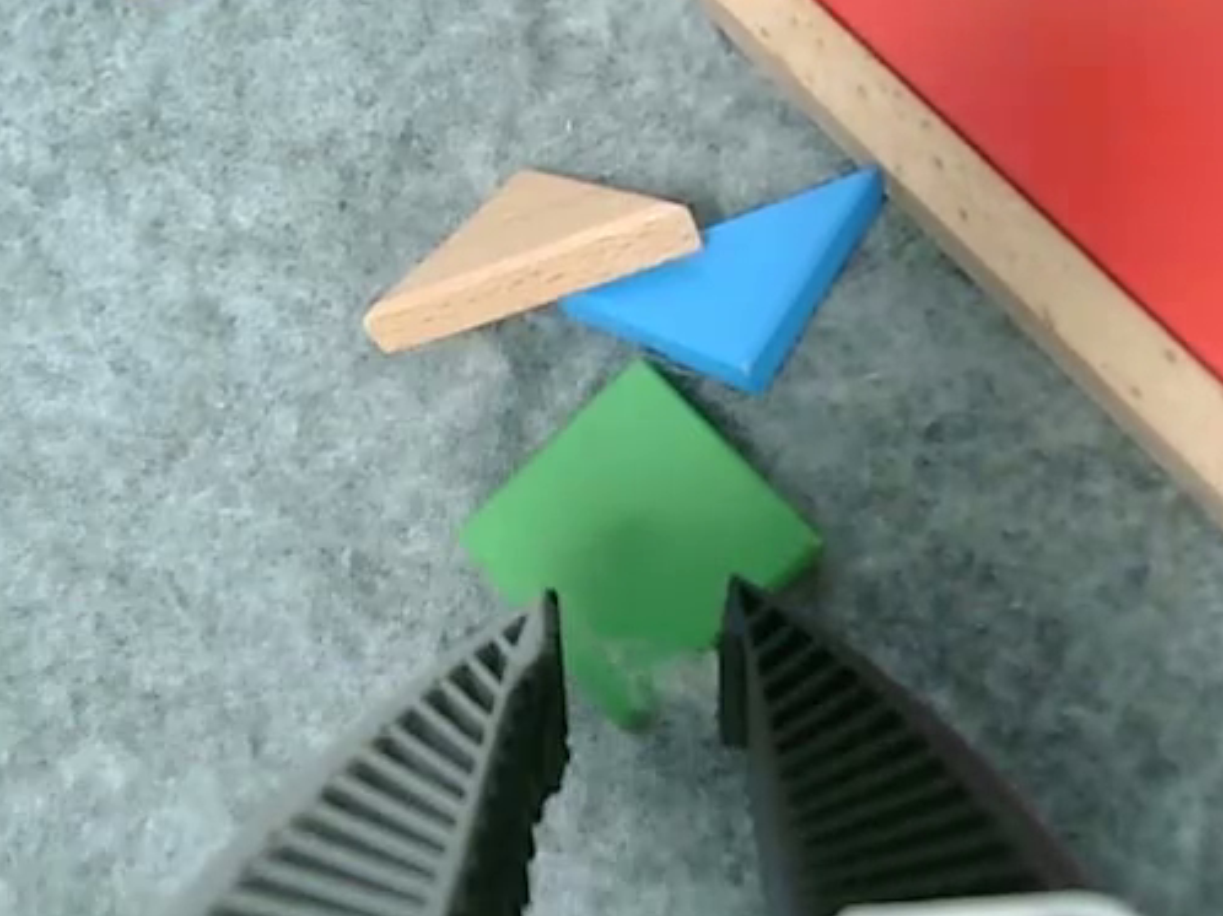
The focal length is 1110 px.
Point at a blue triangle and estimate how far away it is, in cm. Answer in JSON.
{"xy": [737, 276], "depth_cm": 13.7}
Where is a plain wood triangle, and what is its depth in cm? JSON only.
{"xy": [529, 249], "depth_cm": 13.9}
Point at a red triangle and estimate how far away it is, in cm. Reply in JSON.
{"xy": [1143, 163], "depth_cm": 13.1}
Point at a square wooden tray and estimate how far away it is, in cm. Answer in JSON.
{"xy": [1044, 271], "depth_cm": 13.0}
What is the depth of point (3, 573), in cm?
16.2
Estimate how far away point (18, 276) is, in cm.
17.0
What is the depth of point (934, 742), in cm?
9.6
